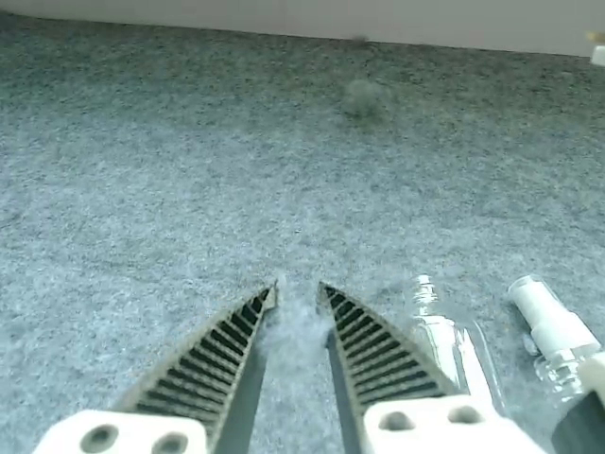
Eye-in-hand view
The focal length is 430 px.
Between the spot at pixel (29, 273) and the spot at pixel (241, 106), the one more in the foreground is the spot at pixel (29, 273).
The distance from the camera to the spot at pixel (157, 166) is thirty centimetres.
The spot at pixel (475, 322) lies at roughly twenty-one centimetres from the camera.
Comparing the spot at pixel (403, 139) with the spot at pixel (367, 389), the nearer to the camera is the spot at pixel (367, 389).
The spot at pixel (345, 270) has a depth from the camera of twenty-three centimetres.
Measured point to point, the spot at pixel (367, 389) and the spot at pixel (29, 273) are twenty-two centimetres apart.
